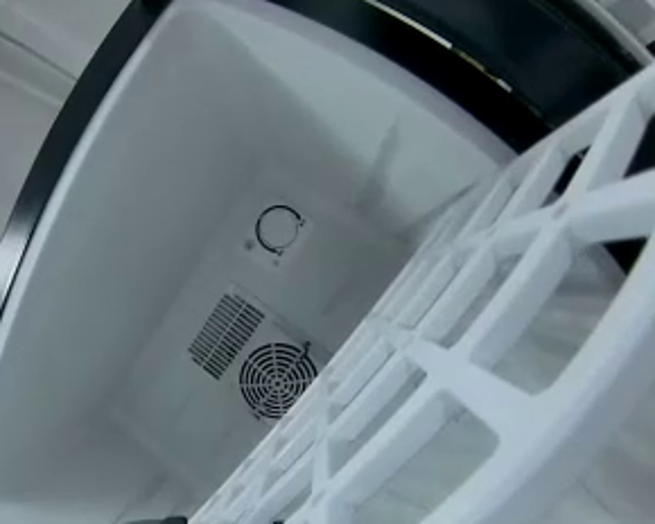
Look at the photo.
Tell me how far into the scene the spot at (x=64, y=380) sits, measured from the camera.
19.7 cm
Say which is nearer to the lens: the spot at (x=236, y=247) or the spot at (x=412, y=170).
the spot at (x=412, y=170)
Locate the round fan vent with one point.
(x=274, y=376)
